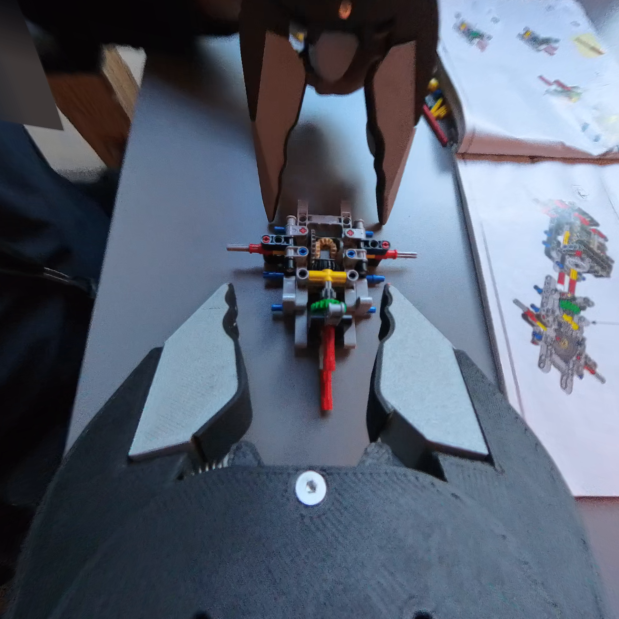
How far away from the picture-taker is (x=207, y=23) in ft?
0.80

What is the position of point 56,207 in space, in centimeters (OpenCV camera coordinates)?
(-20.4, -8.2, 20.9)

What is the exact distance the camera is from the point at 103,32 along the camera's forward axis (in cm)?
26.4

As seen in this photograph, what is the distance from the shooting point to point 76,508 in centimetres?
5.0

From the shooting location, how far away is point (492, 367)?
7.00 inches

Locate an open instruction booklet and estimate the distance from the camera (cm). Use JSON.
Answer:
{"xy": [552, 301], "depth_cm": 18.9}

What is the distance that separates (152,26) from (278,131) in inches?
8.91

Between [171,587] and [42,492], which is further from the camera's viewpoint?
[42,492]

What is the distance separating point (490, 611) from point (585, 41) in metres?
0.51

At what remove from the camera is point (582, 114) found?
9.63 inches

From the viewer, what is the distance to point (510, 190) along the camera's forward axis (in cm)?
22.0

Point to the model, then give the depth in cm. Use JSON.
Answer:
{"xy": [322, 278], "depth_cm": 16.6}

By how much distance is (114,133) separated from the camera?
0.87 m

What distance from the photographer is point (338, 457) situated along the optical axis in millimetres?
156

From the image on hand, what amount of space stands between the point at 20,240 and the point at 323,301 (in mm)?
215

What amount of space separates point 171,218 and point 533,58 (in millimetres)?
405

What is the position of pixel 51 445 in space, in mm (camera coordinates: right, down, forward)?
(-215, 114, 216)

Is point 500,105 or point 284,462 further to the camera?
point 500,105

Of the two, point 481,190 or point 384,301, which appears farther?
point 481,190
